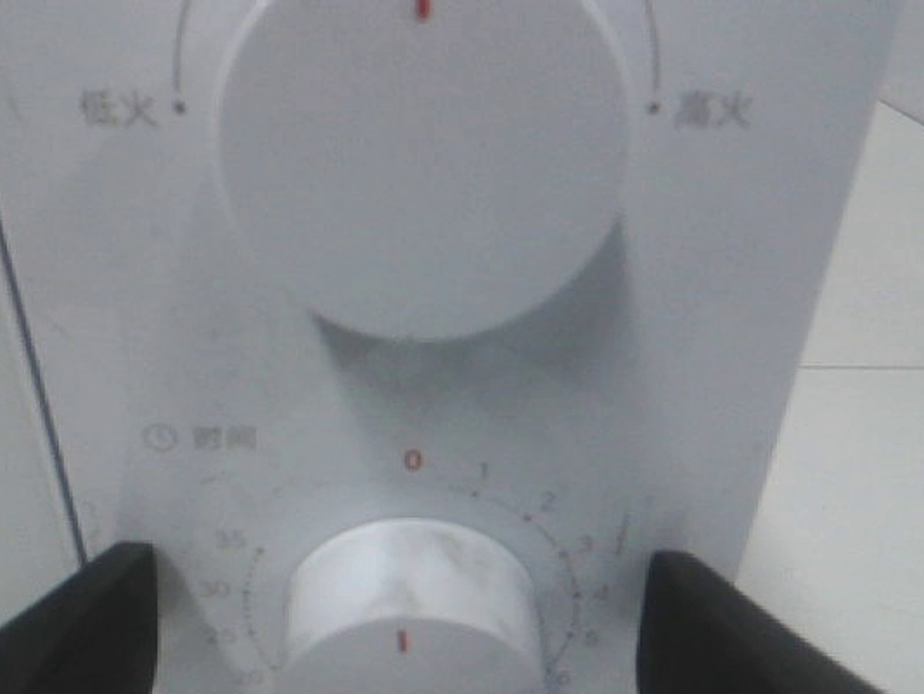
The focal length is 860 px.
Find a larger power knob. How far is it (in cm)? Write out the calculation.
Pixel: (424, 156)
Edge pixels: (222, 170), (623, 170)
Apparent size = 623 - 222 = 401 px
Real size: about 3.5 cm
Depth = focal length * real size / apparent size = 860 * 3.5 / 401 = 7.5 cm
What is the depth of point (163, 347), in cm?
10.3
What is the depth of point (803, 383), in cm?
38.6
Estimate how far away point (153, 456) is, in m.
0.112
